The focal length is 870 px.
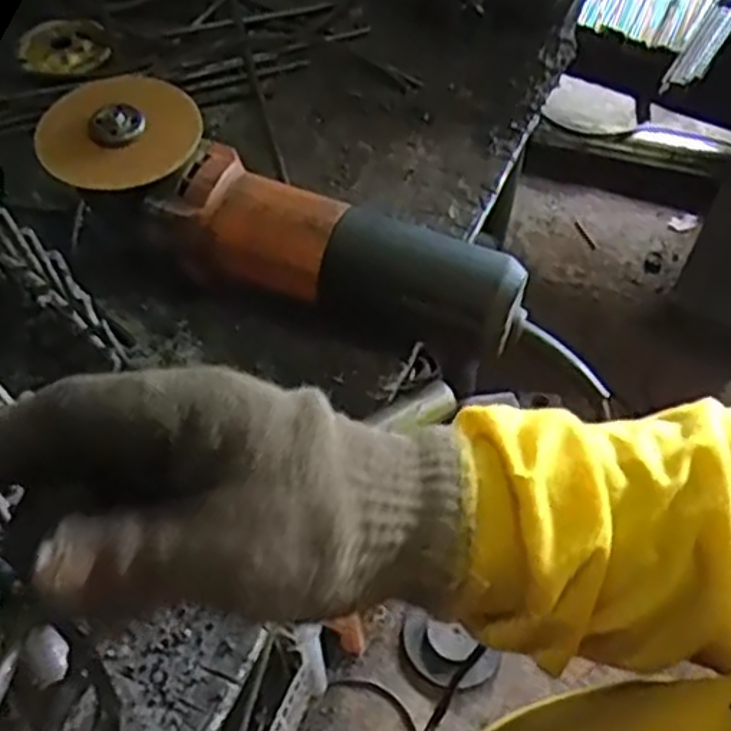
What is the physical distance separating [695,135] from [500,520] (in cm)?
170.4

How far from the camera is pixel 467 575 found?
0.272m

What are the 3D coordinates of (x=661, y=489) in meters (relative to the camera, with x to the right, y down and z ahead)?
(0.095, 0.040, 0.280)

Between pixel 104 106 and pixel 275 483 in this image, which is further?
pixel 104 106

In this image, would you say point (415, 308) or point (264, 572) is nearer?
point (264, 572)

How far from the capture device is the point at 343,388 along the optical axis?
0.488 metres

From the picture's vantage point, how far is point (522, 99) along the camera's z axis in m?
0.624

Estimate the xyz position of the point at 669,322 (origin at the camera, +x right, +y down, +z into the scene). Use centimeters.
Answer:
(53.3, -7.6, 152.2)

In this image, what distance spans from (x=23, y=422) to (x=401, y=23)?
53.6 cm

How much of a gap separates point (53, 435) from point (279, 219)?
0.799 feet

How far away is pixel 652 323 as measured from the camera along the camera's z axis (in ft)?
5.031

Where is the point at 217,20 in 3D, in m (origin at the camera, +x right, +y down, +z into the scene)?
(-0.115, -0.268, 0.665)

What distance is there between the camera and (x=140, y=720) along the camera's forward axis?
380 mm

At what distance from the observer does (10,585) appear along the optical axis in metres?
0.240

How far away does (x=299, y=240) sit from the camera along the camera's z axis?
0.469 m

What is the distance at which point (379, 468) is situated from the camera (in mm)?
267

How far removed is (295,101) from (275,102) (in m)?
0.014

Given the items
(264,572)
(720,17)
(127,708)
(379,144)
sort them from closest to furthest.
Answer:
(264,572)
(127,708)
(379,144)
(720,17)

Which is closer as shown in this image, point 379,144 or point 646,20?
point 379,144

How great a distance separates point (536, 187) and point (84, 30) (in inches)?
49.42

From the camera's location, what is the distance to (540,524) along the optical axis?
268 millimetres

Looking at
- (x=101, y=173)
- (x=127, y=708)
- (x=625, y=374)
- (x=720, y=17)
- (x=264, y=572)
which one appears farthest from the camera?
(x=625, y=374)

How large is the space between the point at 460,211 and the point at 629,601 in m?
0.327
